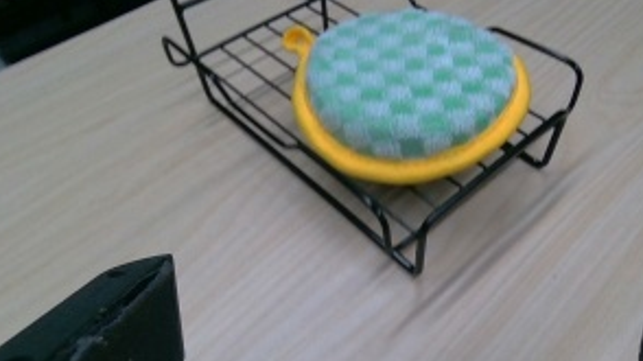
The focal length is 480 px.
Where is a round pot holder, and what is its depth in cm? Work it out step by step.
Position in the image: (410, 82)
Edge pixels: (296, 113), (525, 78)
Span in pixels = sqrt((525 - 296)^2 + (113 - 78)^2) = 232 px
Physical span ≈ 11.4 cm
Depth = focal length * physical span / span in pixels = 480 * 11.4 / 232 = 23.6 cm
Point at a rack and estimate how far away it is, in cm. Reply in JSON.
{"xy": [246, 66], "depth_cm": 34.3}
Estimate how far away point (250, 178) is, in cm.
28.2
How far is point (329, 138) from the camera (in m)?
0.226
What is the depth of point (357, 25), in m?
0.256
